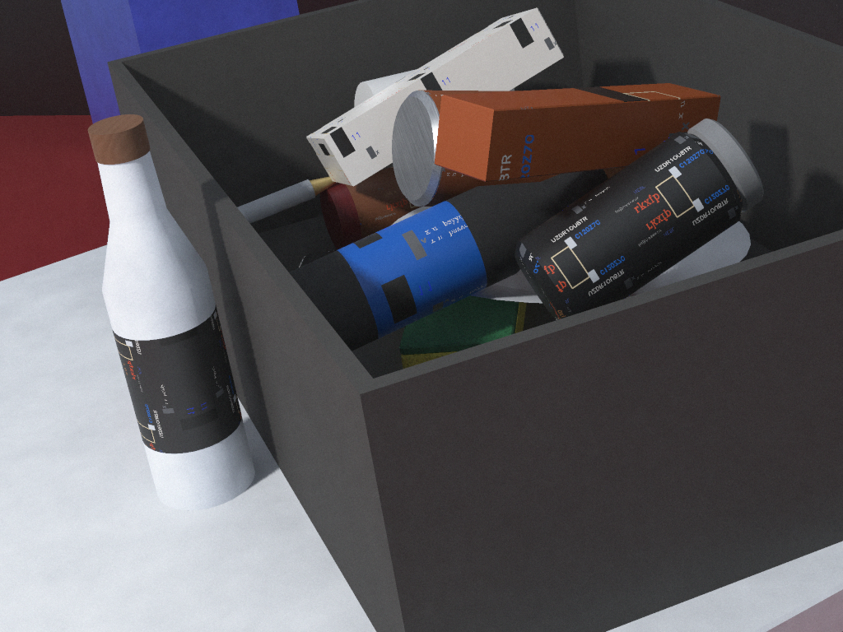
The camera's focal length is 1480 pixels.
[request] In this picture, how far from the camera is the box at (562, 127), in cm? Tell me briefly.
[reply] 84.1cm from the camera.
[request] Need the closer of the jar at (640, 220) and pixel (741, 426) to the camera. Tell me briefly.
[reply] Looks like pixel (741, 426).
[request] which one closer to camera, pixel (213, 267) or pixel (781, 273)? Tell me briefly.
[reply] That would be pixel (781, 273).
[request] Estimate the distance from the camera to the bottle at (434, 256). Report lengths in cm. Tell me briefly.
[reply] Approximately 88.8cm.
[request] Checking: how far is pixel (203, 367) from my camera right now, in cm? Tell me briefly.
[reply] Roughly 83.6cm.
